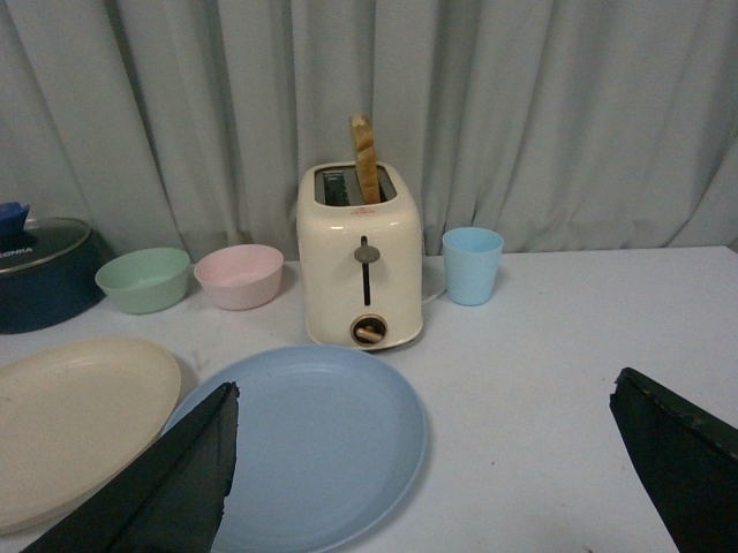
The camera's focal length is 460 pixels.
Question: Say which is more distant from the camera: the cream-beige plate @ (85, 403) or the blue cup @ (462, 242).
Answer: blue cup

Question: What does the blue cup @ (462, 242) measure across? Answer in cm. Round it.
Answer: 7

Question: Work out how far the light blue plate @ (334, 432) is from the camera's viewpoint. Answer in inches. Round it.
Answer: 16

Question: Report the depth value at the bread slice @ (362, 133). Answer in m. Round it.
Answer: 0.48

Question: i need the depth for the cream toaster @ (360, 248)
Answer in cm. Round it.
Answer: 43

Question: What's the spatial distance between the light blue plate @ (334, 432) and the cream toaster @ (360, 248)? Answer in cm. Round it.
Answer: 17

